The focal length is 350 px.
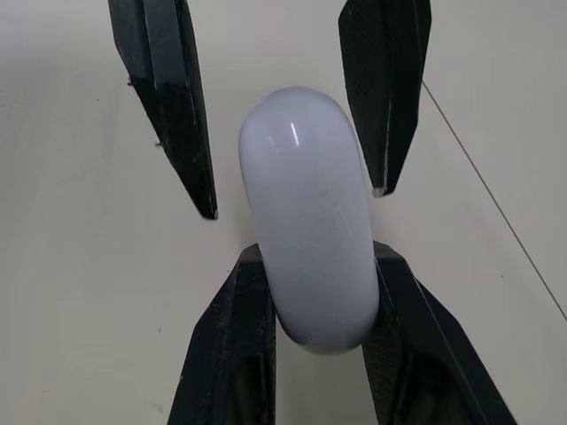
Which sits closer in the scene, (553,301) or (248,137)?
(248,137)

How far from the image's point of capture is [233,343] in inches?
2.29

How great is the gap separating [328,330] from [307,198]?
0.084 feet

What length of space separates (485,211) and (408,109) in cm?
20.4

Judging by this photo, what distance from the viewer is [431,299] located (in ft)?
0.211

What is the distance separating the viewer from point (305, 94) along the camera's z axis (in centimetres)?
6.6

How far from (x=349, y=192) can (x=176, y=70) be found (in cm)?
4.2

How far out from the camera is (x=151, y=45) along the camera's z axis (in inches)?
2.58

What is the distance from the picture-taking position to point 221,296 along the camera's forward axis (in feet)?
0.223

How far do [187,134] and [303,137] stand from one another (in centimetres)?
2.6

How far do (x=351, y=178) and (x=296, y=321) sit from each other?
1.16 inches

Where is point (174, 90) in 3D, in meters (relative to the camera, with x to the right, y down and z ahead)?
(-0.022, -0.025, 0.068)

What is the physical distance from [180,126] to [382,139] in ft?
0.153

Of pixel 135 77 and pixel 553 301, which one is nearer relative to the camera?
pixel 135 77

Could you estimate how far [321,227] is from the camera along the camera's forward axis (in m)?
0.061

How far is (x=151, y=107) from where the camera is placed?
6.9cm

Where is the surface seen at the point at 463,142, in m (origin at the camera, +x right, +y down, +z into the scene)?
(0.151, -0.059, 0.280)

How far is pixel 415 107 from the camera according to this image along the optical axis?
0.078m

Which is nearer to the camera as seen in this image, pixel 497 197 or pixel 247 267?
pixel 247 267

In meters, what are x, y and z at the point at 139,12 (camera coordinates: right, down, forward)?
(-0.028, -0.039, 0.065)

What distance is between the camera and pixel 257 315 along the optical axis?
62mm
